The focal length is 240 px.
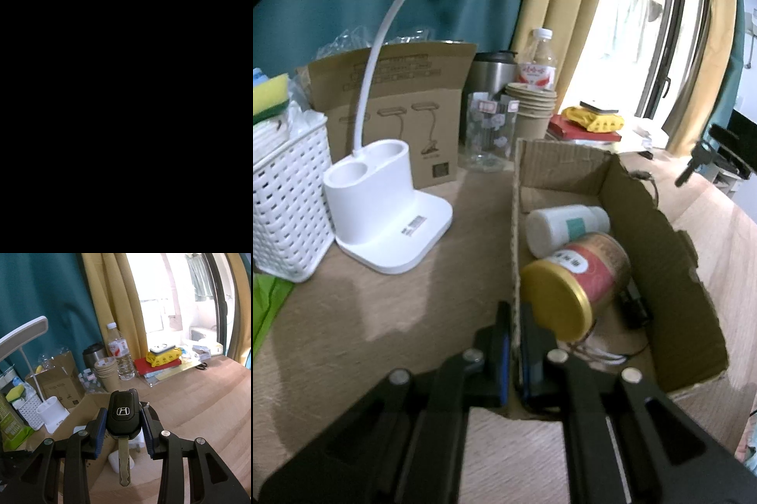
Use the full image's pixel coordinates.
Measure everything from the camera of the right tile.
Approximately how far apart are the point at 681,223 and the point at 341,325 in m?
0.44

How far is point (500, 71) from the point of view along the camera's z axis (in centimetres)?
27.1

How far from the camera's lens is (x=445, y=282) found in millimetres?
181

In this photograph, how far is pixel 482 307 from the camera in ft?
0.56

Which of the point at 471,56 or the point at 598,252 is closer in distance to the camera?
the point at 598,252

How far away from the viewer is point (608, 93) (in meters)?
1.44

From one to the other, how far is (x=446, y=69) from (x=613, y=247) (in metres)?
0.22

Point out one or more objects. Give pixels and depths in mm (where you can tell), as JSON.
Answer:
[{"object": "water bottle", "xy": [538, 66]}, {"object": "glass", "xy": [489, 132]}, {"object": "gold lid", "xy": [573, 285], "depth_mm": 122}, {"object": "open cardboard box", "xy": [662, 240], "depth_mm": 162}, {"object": "black cable", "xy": [632, 310]}, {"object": "white bottle", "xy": [565, 229], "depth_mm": 180}]

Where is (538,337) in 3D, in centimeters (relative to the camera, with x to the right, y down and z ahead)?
(1.3, 3.4, 9.0)

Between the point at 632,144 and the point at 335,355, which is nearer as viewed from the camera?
the point at 335,355

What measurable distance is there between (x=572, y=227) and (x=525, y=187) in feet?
0.40

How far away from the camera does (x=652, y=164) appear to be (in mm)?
450

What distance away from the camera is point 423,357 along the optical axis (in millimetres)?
139

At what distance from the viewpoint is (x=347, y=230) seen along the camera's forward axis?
168 millimetres

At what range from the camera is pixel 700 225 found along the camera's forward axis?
1.002ft

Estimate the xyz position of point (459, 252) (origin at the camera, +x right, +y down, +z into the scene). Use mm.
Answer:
(-39, 1, 204)

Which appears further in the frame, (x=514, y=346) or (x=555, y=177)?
(x=555, y=177)

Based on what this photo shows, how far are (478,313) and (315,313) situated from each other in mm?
136
